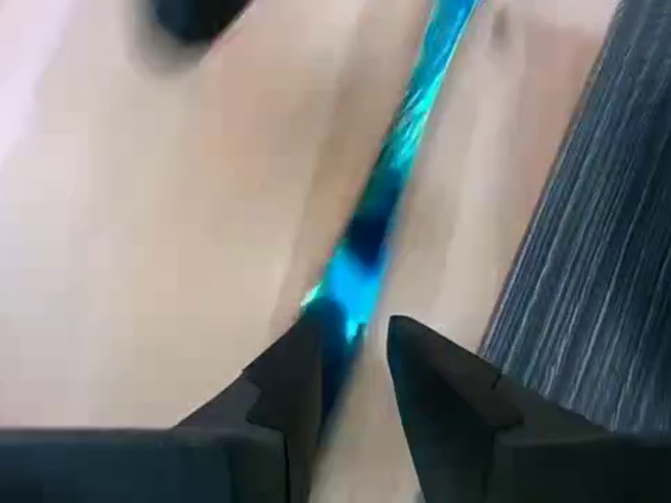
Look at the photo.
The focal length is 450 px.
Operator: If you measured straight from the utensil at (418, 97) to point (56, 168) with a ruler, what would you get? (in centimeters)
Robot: 11.9
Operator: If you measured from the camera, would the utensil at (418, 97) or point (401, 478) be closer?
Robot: point (401, 478)
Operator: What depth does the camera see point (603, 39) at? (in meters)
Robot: 0.163
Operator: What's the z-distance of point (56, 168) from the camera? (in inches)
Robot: 5.4
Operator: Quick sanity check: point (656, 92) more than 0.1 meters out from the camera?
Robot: Yes.
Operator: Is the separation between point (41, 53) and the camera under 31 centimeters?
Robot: Yes.
